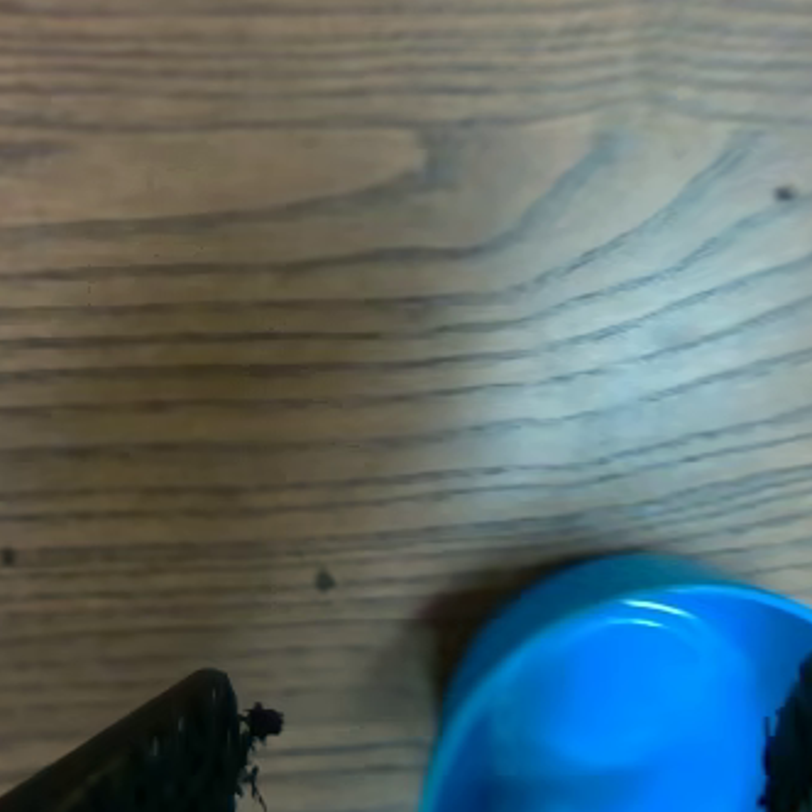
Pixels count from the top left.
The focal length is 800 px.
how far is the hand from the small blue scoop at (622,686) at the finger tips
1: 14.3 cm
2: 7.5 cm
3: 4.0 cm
2: 7.5 cm
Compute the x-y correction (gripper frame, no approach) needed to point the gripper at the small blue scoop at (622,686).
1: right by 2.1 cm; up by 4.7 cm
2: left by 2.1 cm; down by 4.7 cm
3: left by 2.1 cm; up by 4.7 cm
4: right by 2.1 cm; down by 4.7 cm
4: right by 2.1 cm; down by 4.7 cm
